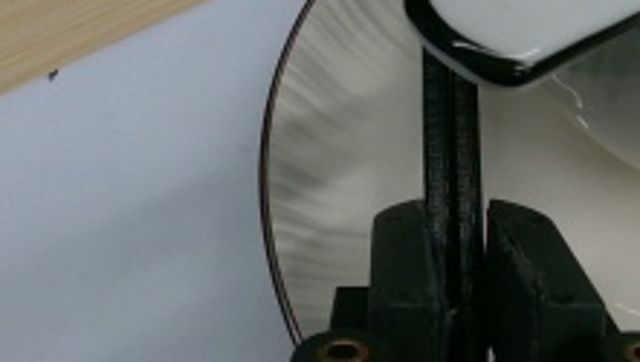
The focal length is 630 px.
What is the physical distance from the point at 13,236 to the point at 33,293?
0.02 m

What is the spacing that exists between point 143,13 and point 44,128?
0.06 meters

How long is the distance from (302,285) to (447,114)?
0.04 meters

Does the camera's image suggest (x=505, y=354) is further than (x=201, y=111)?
No

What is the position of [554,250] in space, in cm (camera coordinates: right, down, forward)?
(3.2, 0.9, 8.2)

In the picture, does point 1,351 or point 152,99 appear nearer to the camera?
point 1,351

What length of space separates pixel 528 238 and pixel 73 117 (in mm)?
136

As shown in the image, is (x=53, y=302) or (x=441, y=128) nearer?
(x=441, y=128)

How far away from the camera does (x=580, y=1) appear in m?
0.06

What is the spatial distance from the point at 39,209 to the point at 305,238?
0.271ft

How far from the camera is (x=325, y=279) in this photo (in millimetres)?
121

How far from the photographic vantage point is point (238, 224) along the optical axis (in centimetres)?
15.6

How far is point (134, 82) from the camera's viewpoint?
18.1cm

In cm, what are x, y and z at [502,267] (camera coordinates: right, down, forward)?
(2.5, 1.2, 8.4)

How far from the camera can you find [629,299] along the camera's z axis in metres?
0.12

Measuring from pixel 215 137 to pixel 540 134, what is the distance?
82 mm

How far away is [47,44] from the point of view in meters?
0.22

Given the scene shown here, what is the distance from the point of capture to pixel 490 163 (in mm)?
142

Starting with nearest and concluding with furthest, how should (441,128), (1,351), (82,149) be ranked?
(441,128) → (1,351) → (82,149)

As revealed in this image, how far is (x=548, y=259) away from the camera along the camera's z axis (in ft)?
0.26

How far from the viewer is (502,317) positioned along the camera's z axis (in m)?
0.08

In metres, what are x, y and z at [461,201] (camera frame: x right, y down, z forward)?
(0.023, 0.003, 0.098)

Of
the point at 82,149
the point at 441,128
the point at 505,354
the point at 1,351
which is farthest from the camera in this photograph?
the point at 82,149
